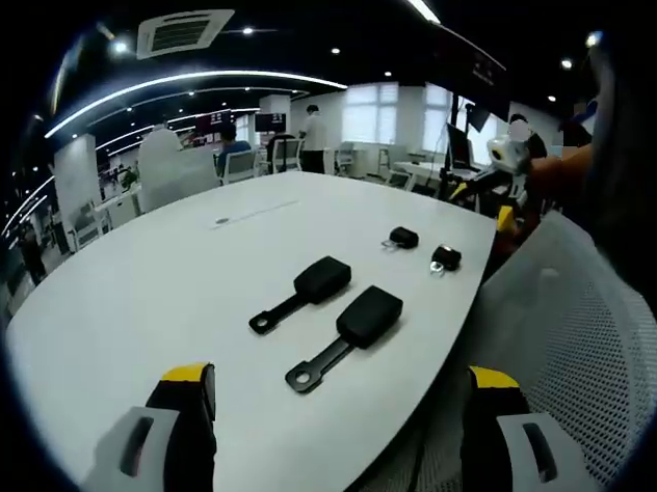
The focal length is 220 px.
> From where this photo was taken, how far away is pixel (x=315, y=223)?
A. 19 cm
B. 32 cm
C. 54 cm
C.
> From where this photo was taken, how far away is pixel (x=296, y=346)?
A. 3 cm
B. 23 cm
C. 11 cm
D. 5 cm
B.
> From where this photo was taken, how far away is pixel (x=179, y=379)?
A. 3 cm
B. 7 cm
B.
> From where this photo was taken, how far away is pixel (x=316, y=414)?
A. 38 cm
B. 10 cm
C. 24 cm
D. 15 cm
D.
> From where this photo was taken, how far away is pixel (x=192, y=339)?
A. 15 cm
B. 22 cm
B.
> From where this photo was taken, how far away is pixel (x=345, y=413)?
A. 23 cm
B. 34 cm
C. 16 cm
C.
